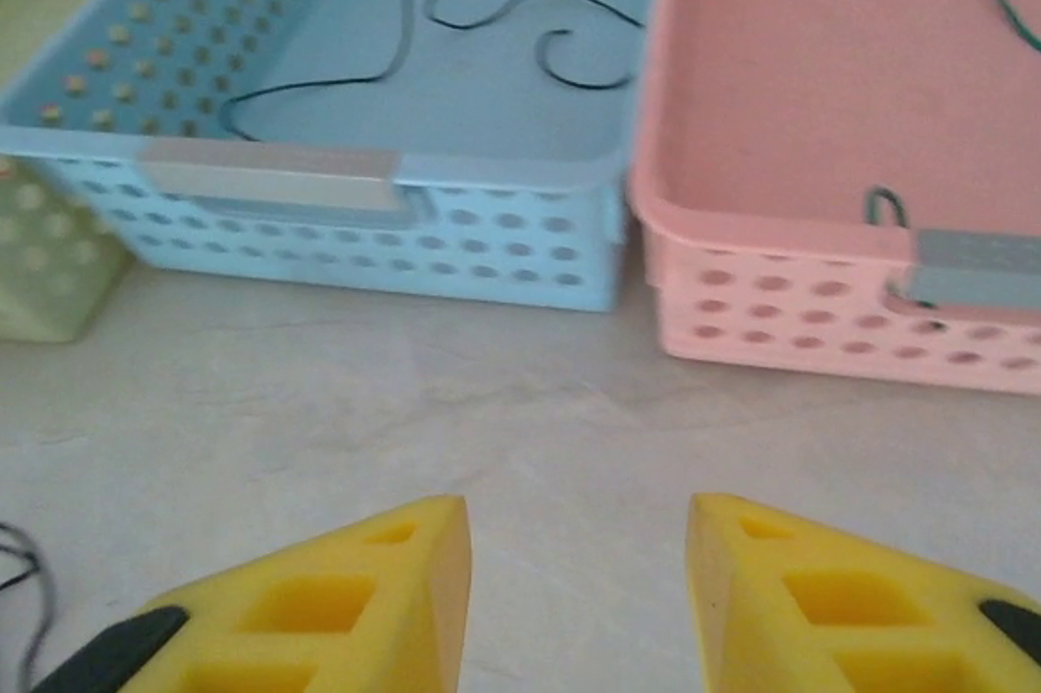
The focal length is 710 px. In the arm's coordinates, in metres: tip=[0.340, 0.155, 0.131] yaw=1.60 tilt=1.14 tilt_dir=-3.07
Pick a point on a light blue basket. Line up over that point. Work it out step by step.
Light blue basket: at (468, 174)
Going straight down, the gripper lands at: (617, 676)
Gap right in the picture ~ -0.030 m
Gap up in the picture ~ 0.104 m
Picture right, in the arm's axes = (cos(yaw), sin(yaw)) = (cos(1.60), sin(1.60)) = (-0.029, 1.000)
Picture up, in the arm's axes = (-sin(yaw), cos(yaw)) = (-1.000, -0.029)
Move = gap right * picture right + gap up * picture up = -0.030 * (-0.029, 1.000) + 0.104 * (-1.000, -0.029) = (-0.103, -0.033) m
New position = tip + move = (0.340, 0.155) + (-0.103, -0.033) = (0.237, 0.122) m
Distance to move = sqrt((-0.103)**2 + (-0.033)**2) = 0.108 m
Lined up before the move (within 0.02 m)? 0.108 >= 0.02, so no
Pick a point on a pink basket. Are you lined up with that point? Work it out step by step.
Pink basket: at (837, 58)
Going straight down, the gripper lands at: (617, 676)
Gap right in the picture ~ 0.111 m
Gap up in the picture ~ 0.238 m
Picture right, in the arm's axes = (cos(yaw), sin(yaw)) = (cos(1.60), sin(1.60)) = (-0.029, 1.000)
Picture up, in the arm's axes = (-sin(yaw), cos(yaw)) = (-1.000, -0.029)
Move = gap right * picture right + gap up * picture up = 0.111 * (-0.029, 1.000) + 0.238 * (-1.000, -0.029) = (-0.241, 0.104) m
New position = tip + move = (0.340, 0.155) + (-0.241, 0.104) = (0.099, 0.259) m
Distance to move = sqrt((-0.241)**2 + 0.104**2) = 0.262 m
Lined up (within 0.02 m)? 0.262 >= 0.02, so no
